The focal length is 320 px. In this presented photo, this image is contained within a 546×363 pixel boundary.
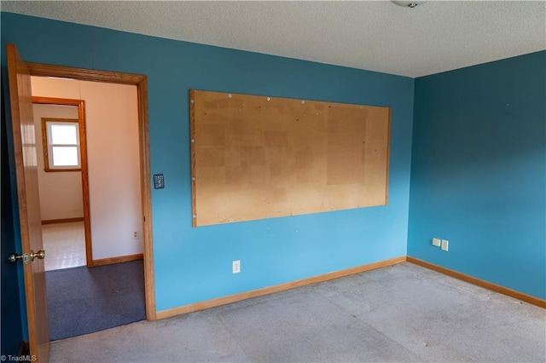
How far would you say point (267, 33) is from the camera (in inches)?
94.7

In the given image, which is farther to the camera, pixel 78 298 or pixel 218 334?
pixel 78 298

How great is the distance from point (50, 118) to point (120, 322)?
16.8ft

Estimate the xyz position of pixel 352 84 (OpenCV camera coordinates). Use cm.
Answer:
(85, -103, 345)

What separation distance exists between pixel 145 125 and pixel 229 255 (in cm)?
132

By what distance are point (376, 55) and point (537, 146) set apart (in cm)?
162

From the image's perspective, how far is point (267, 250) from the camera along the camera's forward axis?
3113 mm

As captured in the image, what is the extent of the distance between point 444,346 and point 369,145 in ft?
6.78

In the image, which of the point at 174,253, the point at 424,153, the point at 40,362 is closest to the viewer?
the point at 40,362

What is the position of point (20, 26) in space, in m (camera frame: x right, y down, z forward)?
(-1.62, -0.99, 2.08)

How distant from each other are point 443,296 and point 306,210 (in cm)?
153

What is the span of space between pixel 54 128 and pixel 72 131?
12.1 inches

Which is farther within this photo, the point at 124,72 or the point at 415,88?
the point at 415,88

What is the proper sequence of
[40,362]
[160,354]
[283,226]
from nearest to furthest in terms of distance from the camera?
[40,362]
[160,354]
[283,226]

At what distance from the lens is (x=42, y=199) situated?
6.09 m

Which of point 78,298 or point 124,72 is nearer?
point 124,72

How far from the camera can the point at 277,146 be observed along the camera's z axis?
304 cm

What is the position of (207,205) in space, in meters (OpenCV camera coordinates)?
(-0.56, 0.21, 2.78)

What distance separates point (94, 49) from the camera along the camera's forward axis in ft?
7.49

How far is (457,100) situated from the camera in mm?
3439

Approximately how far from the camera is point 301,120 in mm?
3139

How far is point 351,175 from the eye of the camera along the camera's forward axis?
3.54 metres

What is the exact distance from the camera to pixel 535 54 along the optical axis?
2812 mm
